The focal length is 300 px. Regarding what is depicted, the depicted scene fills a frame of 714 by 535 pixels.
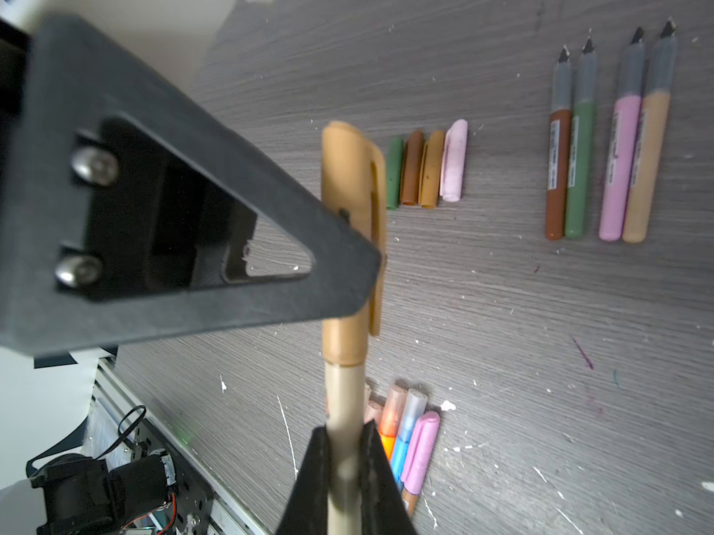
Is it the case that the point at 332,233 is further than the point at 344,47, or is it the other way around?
the point at 344,47

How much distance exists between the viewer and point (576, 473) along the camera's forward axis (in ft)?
0.615

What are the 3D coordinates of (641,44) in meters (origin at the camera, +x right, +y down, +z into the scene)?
(0.168, -0.124, 0.185)

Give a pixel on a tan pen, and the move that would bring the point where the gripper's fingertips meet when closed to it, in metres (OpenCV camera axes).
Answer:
(342, 398), offset (0.001, -0.020, -0.017)

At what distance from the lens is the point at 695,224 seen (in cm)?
17.3

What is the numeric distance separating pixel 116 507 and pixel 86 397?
36.9 cm

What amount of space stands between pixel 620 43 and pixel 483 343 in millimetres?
202

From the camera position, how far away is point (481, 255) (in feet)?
0.750

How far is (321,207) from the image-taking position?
0.228 ft

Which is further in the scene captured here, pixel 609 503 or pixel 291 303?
pixel 609 503

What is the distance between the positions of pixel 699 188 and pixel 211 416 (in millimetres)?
485

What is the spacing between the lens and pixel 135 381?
0.499 meters

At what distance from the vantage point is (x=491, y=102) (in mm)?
236

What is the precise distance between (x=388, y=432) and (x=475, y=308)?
0.114 metres

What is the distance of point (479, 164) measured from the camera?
0.236 metres

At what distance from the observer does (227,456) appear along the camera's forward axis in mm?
357

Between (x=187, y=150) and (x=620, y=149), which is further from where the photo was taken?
(x=620, y=149)

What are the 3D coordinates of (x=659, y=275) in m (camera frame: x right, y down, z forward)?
(0.173, 0.005, 0.178)
